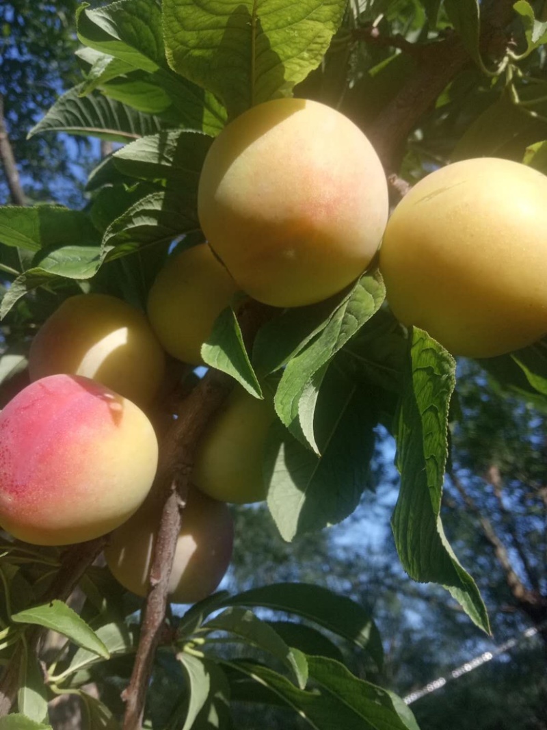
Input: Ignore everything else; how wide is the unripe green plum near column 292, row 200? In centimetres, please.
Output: 5.0cm
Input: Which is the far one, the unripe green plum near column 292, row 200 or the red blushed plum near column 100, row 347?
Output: the red blushed plum
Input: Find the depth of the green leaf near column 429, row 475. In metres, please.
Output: 0.237m
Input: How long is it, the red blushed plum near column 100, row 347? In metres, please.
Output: 0.041m
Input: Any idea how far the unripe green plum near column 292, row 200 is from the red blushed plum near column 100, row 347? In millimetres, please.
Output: 83mm
